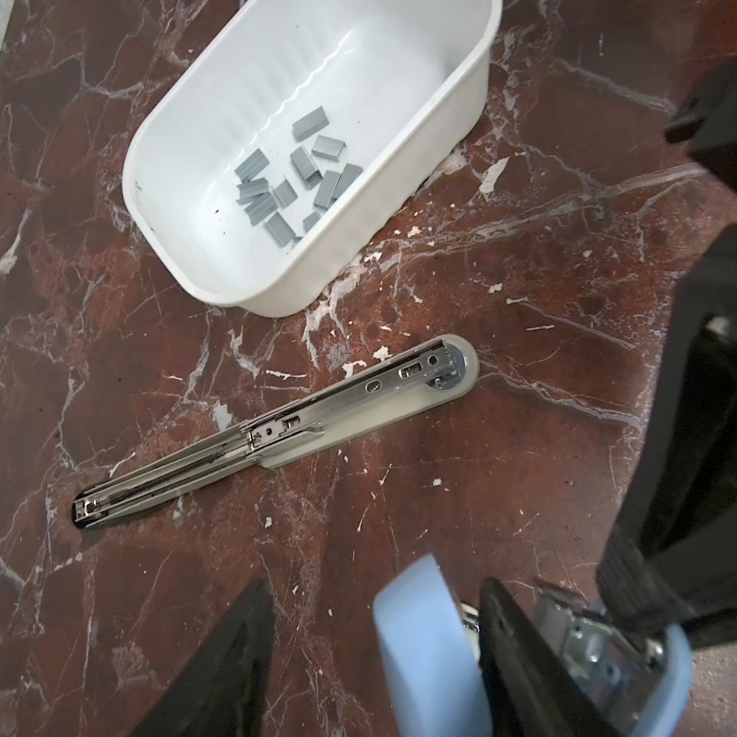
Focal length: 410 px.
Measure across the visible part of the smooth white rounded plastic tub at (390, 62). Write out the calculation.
Actual span ~ 16.7 cm
Edges: (220, 33), (404, 201)
Apparent span = sqrt((404 - 220)**2 + (201 - 33)**2) = 249 px
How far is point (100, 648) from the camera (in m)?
0.288
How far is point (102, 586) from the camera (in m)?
0.298
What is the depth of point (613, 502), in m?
0.219
